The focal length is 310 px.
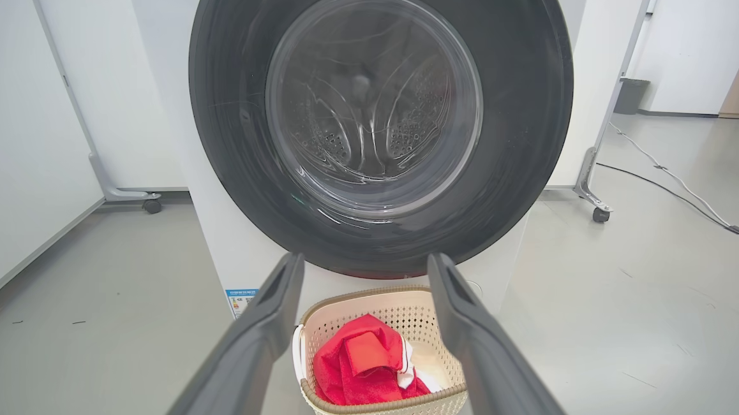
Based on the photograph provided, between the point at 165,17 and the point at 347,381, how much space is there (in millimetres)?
553

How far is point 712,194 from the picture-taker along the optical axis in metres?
1.330

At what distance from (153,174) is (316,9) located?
0.970 meters

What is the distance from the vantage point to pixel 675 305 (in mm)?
726

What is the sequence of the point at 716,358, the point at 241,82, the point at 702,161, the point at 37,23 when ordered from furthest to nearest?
the point at 702,161 > the point at 37,23 > the point at 716,358 > the point at 241,82

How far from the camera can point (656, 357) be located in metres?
0.593

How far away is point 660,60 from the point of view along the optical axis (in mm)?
2570

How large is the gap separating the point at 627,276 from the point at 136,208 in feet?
5.415

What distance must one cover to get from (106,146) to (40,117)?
214mm

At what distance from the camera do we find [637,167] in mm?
1604

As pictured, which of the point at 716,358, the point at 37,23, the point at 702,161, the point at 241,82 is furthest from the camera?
the point at 702,161

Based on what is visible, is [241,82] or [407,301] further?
[407,301]

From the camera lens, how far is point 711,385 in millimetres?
532

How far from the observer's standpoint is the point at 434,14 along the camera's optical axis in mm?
392

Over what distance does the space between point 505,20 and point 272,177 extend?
35.6 cm

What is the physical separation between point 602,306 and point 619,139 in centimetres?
189.1

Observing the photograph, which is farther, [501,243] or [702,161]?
[702,161]

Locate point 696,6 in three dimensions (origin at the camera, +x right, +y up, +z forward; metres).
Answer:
(2.572, 1.599, 2.366)

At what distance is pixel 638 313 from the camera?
2.311ft

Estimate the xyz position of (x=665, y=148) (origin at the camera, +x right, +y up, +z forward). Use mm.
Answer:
(1881, 381, 1926)

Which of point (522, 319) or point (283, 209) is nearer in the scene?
point (283, 209)

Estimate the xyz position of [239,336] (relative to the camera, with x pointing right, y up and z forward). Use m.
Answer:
(-0.031, -0.031, 0.073)

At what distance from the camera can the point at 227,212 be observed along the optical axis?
1.675 feet
